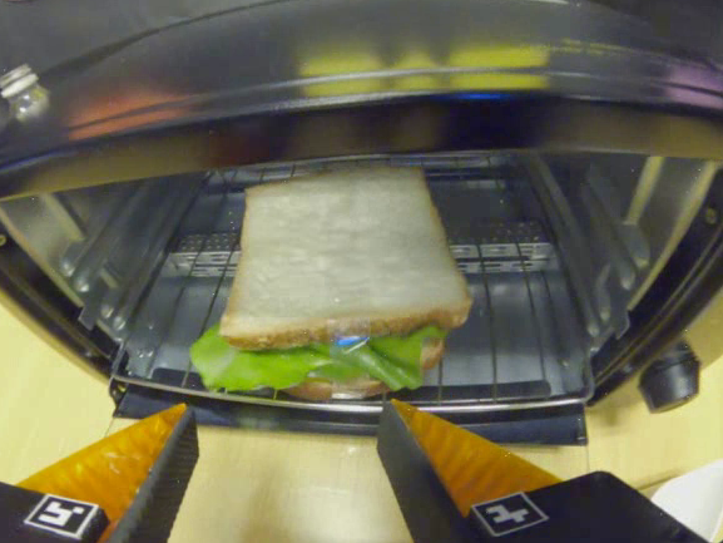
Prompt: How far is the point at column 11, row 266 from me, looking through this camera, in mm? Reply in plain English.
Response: Relative to the camera, the point at column 11, row 266 sits at a depth of 128 mm.

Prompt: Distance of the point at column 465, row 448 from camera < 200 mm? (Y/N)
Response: Y

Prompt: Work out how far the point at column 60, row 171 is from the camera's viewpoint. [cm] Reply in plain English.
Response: The range from the camera to the point at column 60, row 171 is 9.0 cm.

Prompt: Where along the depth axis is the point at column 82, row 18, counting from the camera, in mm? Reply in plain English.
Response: From the lens, the point at column 82, row 18 is about 323 mm away.

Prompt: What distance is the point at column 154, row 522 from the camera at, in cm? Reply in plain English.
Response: From the lens, the point at column 154, row 522 is about 7.3 cm away.

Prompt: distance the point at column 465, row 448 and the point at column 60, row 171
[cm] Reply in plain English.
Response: The point at column 60, row 171 lies at a distance from the point at column 465, row 448 of about 15.2 cm.

